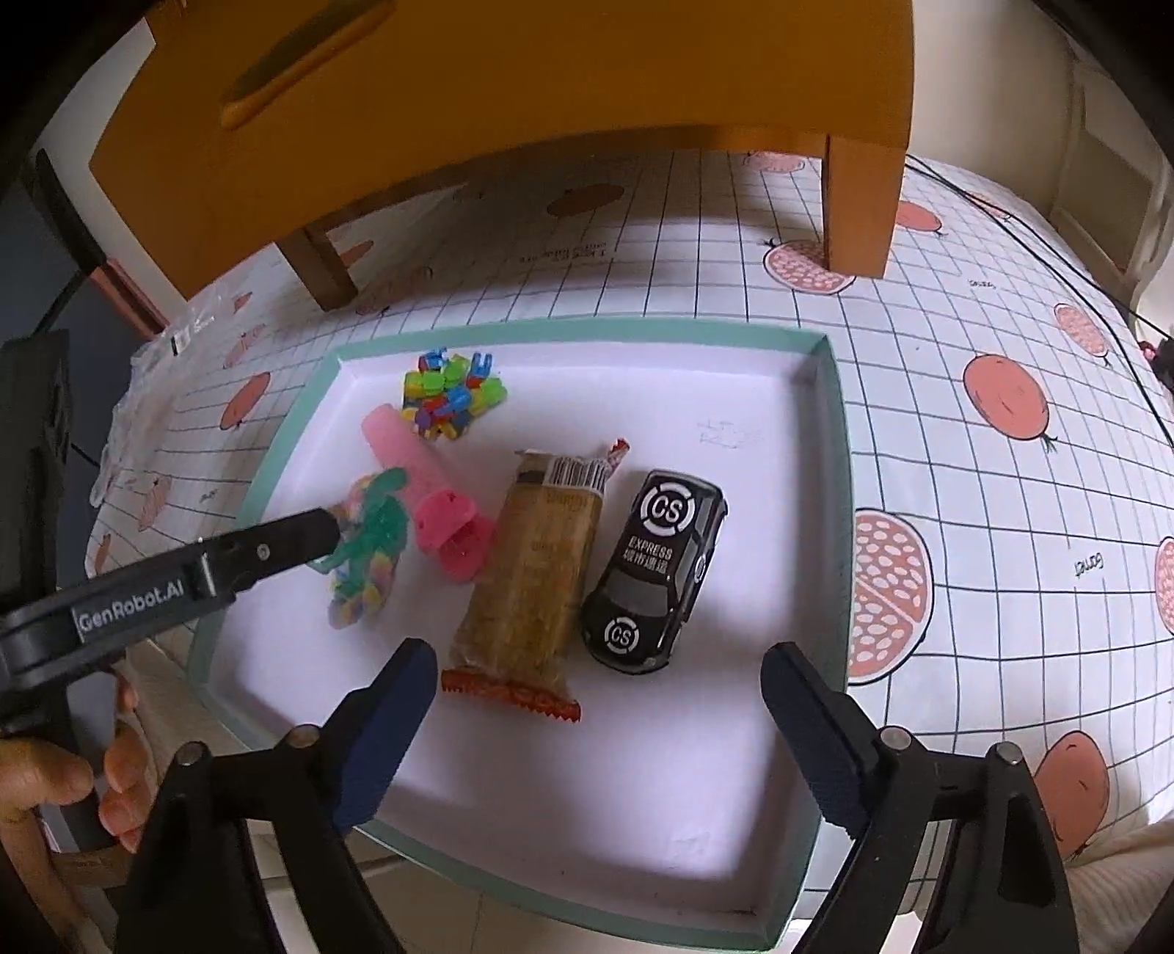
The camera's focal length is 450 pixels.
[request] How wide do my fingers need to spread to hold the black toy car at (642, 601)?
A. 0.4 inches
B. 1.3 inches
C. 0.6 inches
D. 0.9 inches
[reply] B
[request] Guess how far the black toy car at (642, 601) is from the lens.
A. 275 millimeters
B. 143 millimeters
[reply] B
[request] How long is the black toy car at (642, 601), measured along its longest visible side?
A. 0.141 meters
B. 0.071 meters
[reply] B
